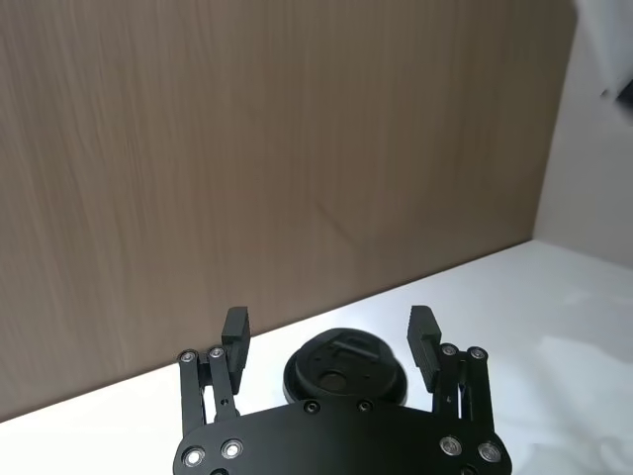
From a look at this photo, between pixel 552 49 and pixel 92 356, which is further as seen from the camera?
pixel 552 49

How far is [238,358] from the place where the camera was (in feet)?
0.540

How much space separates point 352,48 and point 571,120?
0.494 m

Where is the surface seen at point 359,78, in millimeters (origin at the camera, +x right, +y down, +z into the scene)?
(52, -189, 457)

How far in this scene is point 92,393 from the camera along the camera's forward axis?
0.396 metres

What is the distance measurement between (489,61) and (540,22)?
13.0 cm

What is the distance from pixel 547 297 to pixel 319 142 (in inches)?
16.83

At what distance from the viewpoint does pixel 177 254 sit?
0.403 metres

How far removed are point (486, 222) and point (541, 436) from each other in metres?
0.421

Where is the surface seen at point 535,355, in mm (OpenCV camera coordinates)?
(262, 138, 459)

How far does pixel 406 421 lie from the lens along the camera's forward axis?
13.7cm

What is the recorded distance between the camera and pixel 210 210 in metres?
0.407

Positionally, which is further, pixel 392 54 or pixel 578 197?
pixel 578 197

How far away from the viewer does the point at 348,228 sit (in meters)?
0.523

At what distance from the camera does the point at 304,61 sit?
0.412m

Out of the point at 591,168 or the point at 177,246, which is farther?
the point at 591,168

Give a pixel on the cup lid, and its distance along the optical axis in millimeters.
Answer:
(345, 365), 275 millimeters

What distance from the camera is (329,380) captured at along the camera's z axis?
0.857ft
